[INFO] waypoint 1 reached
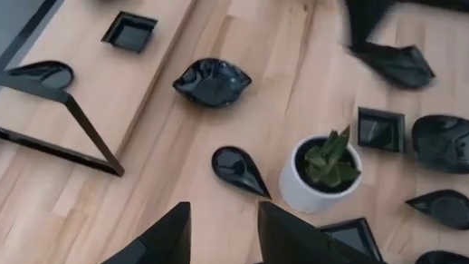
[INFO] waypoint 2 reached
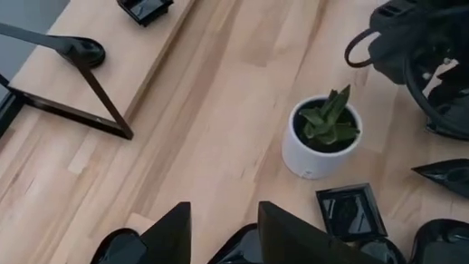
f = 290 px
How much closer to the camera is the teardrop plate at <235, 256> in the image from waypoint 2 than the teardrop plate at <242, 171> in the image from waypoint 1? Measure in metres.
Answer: 0.050
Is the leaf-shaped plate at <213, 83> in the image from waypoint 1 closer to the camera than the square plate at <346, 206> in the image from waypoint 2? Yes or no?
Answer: no
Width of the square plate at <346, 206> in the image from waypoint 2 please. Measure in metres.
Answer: 0.062
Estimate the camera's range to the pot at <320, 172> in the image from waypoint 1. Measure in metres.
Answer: 0.305
